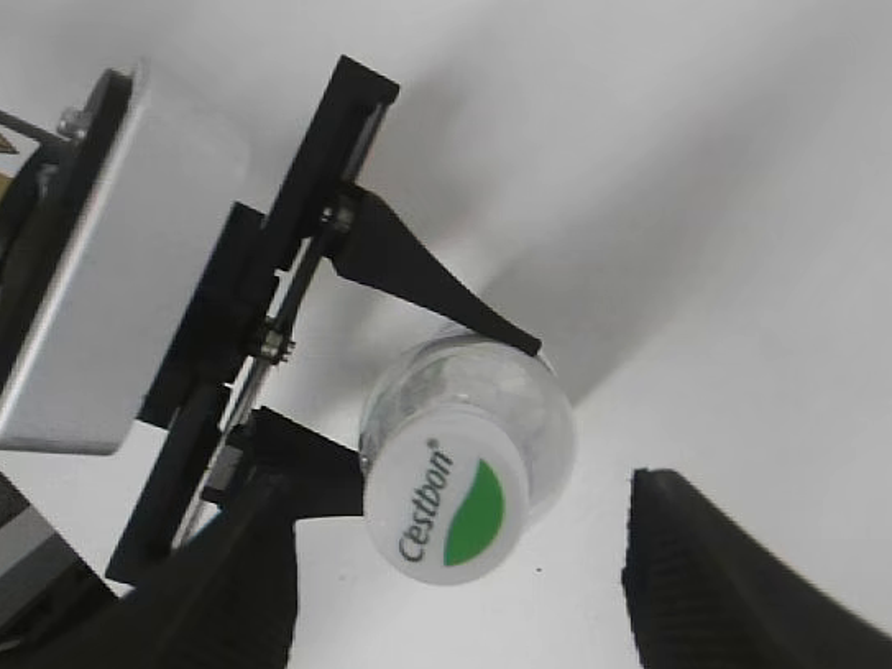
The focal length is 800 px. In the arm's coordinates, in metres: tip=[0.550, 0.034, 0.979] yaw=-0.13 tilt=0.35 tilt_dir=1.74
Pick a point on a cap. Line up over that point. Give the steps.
Cap: pixel (446, 502)
Spot straight below the gripper: (476, 486)
Error right in the picture ≈ -0.006 m
Error up in the picture ≈ -0.003 m
Picture right, in the arm's axes = (cos(yaw), sin(yaw)) = (cos(-0.13), sin(-0.13)) = (0.992, -0.130)
Picture up, in the arm's axes = (-sin(yaw), cos(yaw)) = (0.130, 0.992)
Move = error right × picture right + error up × picture up = -0.006 × (0.992, -0.130) + (-0.003) × (0.130, 0.992) = (-0.006, -0.002) m
Goal = tip + move = (0.550, 0.034) + (-0.006, -0.002) = (0.544, 0.032) m
Length of the move = √((-0.006)² + (-0.002)²) = 0.006 m
Lined up before moving (within 0.02 m)? 0.006 < 0.02, so yes
